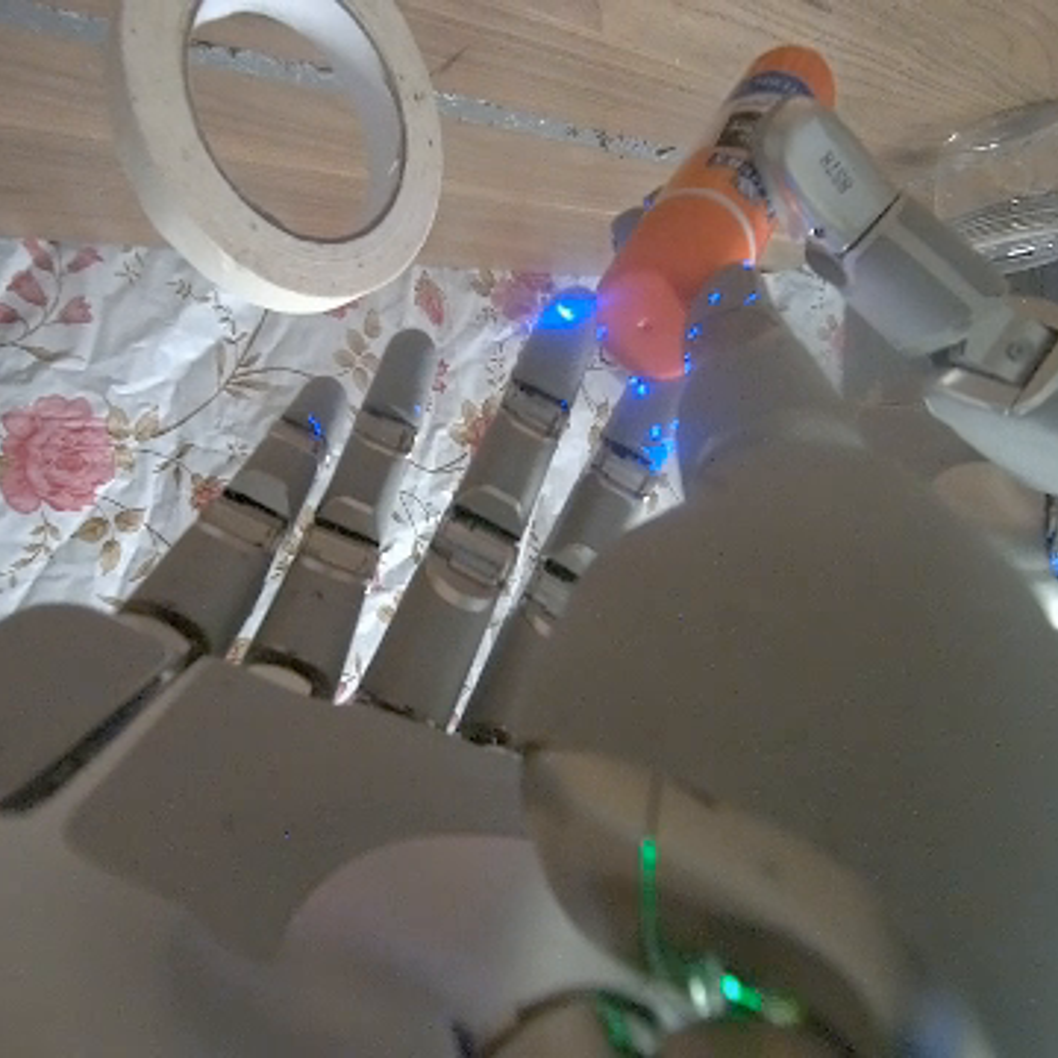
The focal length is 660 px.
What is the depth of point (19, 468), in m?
0.467
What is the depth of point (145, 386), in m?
0.510
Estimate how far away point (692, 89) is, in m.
0.357
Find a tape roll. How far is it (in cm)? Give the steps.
Pixel: (298, 274)
Endpoints: (121, 155), (439, 155)
Apparent span = 439 - 121 = 318 px
Real span ≈ 11.1 cm
Distance from the camera = focal length · real span / apparent span = 660 · 11.1 / 318 = 23.0 cm
